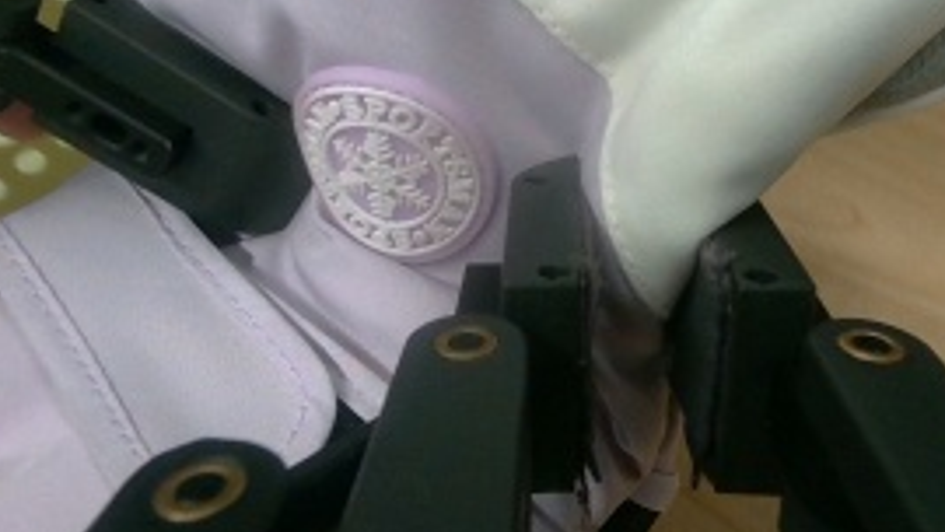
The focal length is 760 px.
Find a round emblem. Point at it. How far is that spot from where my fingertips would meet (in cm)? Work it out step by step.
Where the fingertips would meet: at (608, 236), depth ≈ 11.2 cm
Round emblem: at (397, 162), depth ≈ 9.3 cm
Forward = object depth − fingertip depth = 9.3 − 11.2 = -1.9 cm
Right of the fingertips ≈ -2.7 cm
Down from the fingertips ≈ -1.0 cm
Distance = √(forward² + right² + down²) = √((-1.9)² + (-2.7)² + (-1.0)²) = 3.4 cm
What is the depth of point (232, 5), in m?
0.094
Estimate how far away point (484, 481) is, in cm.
5.1
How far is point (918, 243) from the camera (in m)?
0.220
